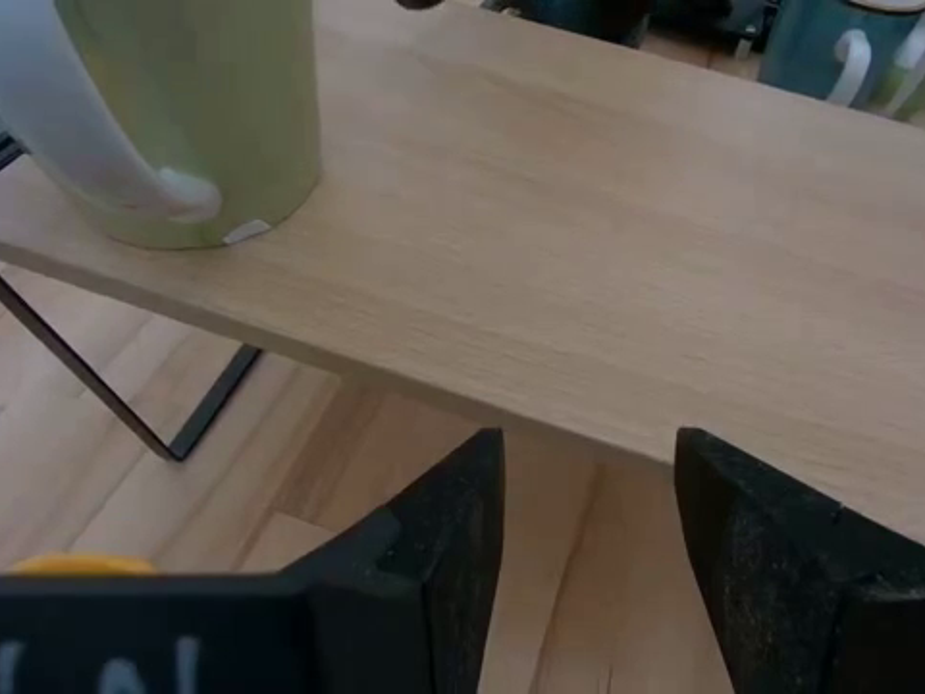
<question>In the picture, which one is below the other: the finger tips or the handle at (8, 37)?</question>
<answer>In the picture, the finger tips are below the handle at (8, 37).</answer>
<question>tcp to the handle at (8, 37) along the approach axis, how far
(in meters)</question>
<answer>Moving straight along its axis, the tool tip reaches the level of the handle at (8, 37) after 0.009 meters.</answer>
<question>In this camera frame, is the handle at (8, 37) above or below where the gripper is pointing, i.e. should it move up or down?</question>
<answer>In this camera frame, the fingers aim at the handle at (8, 37) once they move up.</answer>
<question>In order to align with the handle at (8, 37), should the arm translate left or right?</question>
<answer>The side of the gripper that the handle at (8, 37) is on is the left.</answer>
